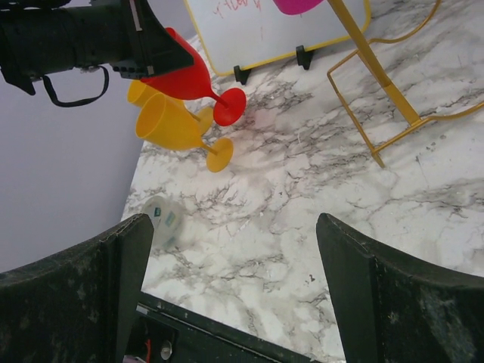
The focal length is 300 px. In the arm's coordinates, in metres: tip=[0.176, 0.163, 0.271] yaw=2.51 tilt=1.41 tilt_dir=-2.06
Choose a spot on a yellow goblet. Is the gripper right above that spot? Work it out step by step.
Yellow goblet: pixel (165, 124)
Spot straight below the gripper: (397, 282)
Error right in the picture: about -0.238 m
Error up in the picture: about 0.247 m
Picture right, in the arm's axes = (cos(yaw), sin(yaw)) = (cos(2.51), sin(2.51)) = (-0.807, 0.590)
Picture up, in the arm's axes = (-sin(yaw), cos(yaw)) = (-0.590, -0.807)
Move = error right * picture right + error up * picture up = -0.238 * (-0.807, 0.590) + 0.247 * (-0.590, -0.807) = (0.046, -0.340) m
New position = tip + move = (0.176, 0.163) + (0.046, -0.340) = (0.222, -0.177) m
Length of the move = sqrt(0.046^2 + (-0.340)^2) = 0.343 m
Lined up (within 0.02 m)? 0.343 >= 0.02, so no
